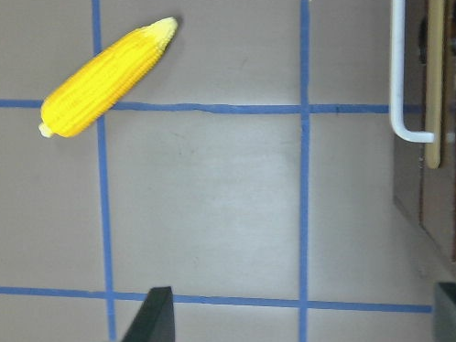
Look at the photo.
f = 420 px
The separation between the fingertips and the white handle @ <398, 30> measures 9 in.
